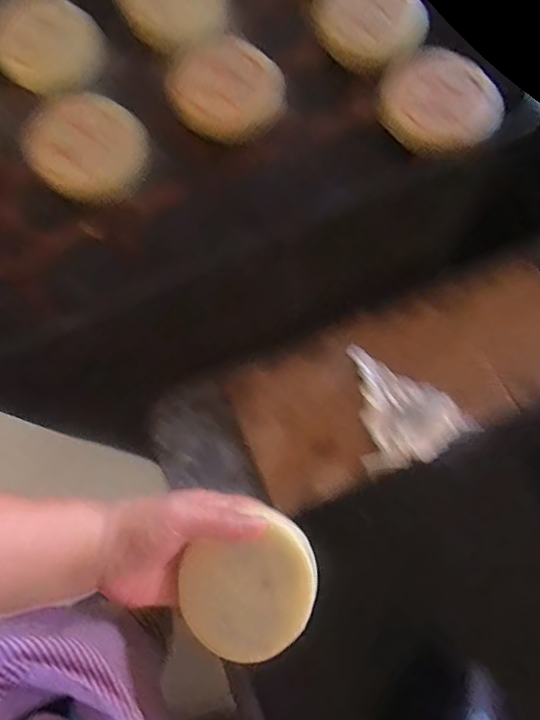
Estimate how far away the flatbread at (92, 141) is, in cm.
48.0
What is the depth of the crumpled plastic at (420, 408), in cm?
58.0
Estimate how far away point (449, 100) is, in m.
0.472
